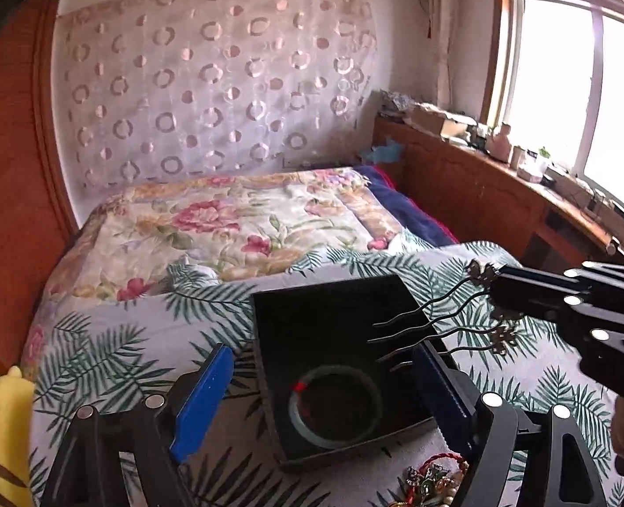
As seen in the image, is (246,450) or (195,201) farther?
(195,201)

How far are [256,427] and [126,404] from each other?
0.12m

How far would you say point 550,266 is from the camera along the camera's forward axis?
1.16m

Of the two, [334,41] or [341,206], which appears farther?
[334,41]

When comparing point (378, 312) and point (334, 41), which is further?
point (334, 41)

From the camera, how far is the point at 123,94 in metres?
1.25

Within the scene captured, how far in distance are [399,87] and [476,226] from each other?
137.0cm

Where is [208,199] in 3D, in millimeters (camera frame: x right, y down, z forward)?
(-443, -235, 1093)

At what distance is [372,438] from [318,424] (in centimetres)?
4.1

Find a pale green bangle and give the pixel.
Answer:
(335, 408)

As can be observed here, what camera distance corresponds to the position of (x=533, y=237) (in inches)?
39.25

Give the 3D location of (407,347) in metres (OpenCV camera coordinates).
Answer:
(0.075, 0.074, 0.195)

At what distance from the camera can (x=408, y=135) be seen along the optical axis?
67.33 inches

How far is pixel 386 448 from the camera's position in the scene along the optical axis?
155 mm

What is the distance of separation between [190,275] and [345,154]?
5.773 feet

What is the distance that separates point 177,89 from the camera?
1.40m

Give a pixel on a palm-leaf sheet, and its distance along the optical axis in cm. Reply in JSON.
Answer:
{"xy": [117, 349], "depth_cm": 20.5}

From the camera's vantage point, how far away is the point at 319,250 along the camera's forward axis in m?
0.76

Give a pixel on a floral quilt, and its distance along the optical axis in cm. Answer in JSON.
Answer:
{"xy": [236, 225], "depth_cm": 92.1}

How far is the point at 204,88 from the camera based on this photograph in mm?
1472

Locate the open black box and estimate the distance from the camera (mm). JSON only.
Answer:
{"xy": [324, 309], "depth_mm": 219}
